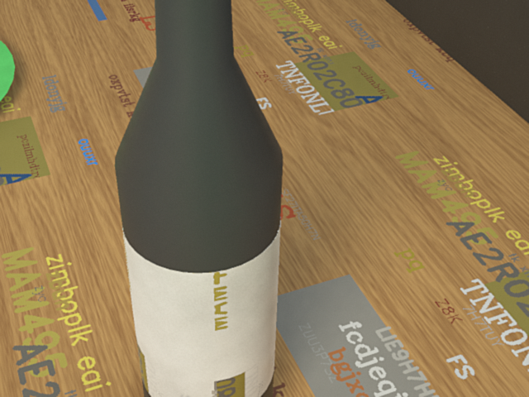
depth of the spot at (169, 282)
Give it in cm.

36.1 centimetres

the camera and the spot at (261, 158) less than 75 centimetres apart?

yes

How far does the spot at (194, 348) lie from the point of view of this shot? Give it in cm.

38.7 centimetres

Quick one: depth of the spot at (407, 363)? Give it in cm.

50.6 centimetres

